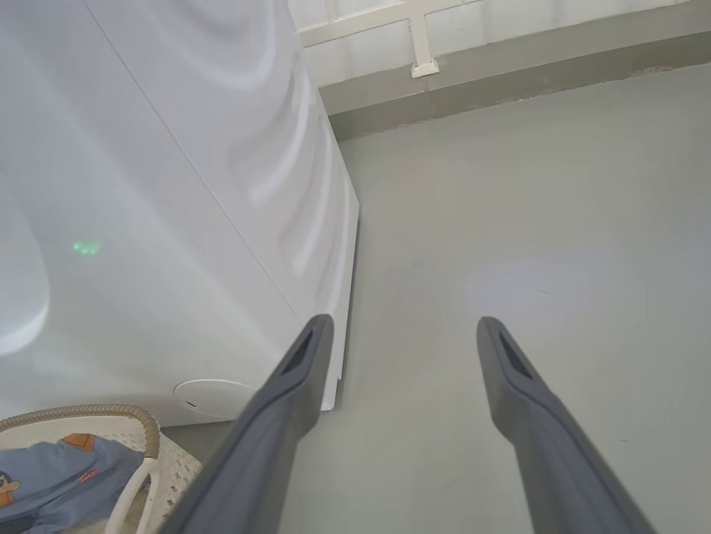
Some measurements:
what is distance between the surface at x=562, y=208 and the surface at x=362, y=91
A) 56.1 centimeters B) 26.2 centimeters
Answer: A
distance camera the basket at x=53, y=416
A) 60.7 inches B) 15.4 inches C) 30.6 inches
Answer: B
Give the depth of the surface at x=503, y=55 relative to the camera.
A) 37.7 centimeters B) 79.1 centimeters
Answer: B
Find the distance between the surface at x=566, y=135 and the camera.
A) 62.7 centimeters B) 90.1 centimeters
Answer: A
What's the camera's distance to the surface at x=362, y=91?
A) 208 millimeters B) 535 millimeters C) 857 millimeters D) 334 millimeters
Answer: C
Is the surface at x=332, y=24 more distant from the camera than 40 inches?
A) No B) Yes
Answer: A
